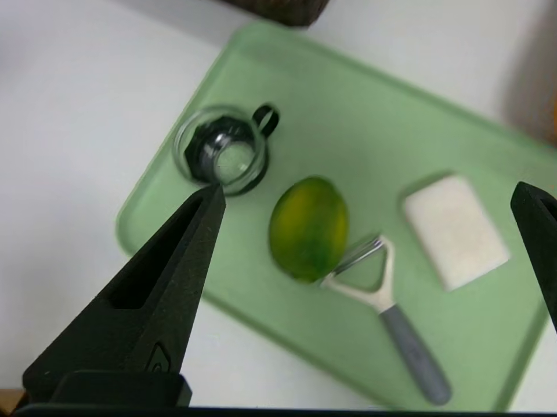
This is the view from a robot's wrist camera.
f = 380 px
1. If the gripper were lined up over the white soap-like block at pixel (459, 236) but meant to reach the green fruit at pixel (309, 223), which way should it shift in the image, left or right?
left
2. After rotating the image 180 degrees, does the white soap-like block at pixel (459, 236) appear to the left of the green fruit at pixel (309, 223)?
yes
